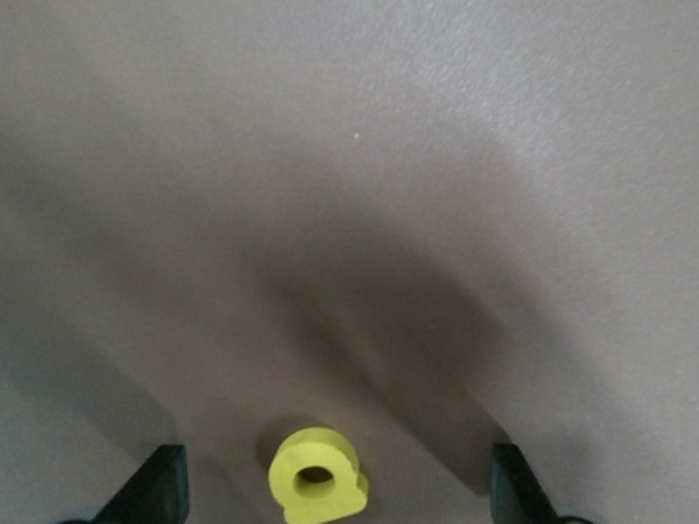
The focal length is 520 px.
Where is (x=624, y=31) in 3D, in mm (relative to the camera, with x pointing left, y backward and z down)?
(-65, -118, -54)

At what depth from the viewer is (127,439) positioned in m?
0.154

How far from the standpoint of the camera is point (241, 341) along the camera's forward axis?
0.144m

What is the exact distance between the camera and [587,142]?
124 millimetres

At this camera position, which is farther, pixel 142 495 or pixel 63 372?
pixel 63 372

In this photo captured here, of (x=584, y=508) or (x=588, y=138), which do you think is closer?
(x=588, y=138)

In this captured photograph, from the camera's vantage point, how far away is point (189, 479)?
6.08 inches

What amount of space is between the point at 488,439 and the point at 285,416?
57 mm

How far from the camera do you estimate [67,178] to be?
0.456ft

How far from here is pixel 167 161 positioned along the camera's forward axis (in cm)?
13.5

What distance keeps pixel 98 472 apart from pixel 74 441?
12 mm

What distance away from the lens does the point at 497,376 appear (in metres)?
0.139

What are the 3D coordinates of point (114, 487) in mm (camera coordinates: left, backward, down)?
(70, -158, 68)

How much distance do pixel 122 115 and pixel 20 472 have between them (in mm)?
112

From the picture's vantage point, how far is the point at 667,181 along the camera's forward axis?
0.124 m

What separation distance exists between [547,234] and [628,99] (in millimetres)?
37

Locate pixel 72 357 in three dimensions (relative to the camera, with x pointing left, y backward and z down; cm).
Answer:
(7.8, -15.0, 2.7)

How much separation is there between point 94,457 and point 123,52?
4.52 inches

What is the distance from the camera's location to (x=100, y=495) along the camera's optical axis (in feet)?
0.522

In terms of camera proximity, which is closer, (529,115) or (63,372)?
(529,115)

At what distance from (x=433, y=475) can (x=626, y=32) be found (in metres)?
0.126
